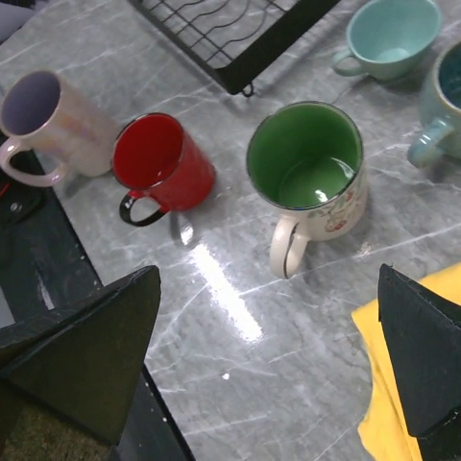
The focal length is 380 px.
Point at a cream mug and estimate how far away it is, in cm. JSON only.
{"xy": [28, 106], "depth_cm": 43.8}
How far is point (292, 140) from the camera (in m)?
0.380
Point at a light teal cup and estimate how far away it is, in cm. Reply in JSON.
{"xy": [391, 34], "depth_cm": 42.9}
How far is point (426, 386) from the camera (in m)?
0.097
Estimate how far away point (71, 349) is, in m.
0.087
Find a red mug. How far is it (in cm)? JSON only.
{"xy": [160, 163], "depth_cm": 45.8}
